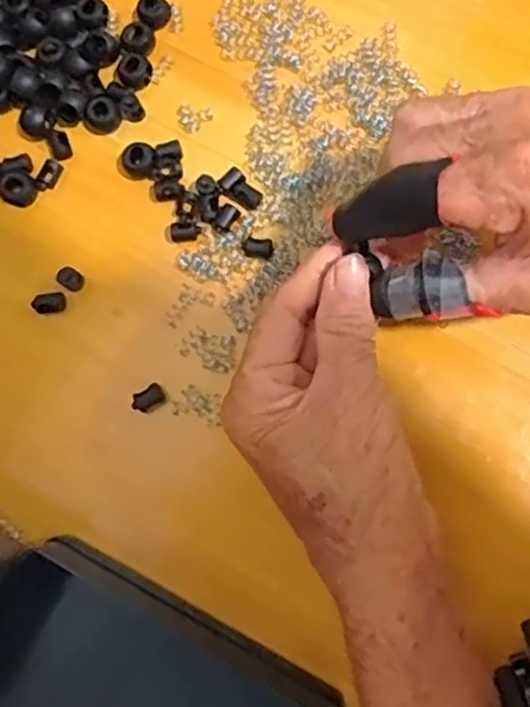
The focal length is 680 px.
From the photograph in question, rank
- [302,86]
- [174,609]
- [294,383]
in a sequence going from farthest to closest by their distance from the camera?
1. [302,86]
2. [174,609]
3. [294,383]

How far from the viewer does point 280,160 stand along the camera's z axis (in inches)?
13.33

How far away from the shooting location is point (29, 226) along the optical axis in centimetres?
35.2

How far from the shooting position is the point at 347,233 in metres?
0.26

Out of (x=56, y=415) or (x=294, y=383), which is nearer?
(x=294, y=383)

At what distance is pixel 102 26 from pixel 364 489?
11.01 inches

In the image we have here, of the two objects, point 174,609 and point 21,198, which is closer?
point 174,609

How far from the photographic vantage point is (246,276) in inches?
13.13

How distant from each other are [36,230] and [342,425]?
0.20 metres

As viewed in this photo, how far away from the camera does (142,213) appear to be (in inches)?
13.63

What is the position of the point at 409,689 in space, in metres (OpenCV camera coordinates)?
(0.049, 0.110, 0.236)

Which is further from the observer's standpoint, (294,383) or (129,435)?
(129,435)

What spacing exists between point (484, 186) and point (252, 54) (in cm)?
18.9

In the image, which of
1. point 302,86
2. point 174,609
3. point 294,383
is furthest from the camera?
point 302,86

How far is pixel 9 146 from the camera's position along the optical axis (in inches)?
14.01

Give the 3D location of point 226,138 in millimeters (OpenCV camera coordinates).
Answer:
(-20, -111, 346)

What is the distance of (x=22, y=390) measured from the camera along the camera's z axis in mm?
340

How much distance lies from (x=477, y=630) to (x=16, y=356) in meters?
0.24

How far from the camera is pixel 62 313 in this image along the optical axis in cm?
34.4

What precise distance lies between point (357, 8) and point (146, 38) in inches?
4.53

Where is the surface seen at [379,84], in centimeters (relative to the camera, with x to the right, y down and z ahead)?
(5.9, -14.0, 33.9)

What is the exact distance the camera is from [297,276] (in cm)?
27.1

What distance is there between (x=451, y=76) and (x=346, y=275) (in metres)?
0.16
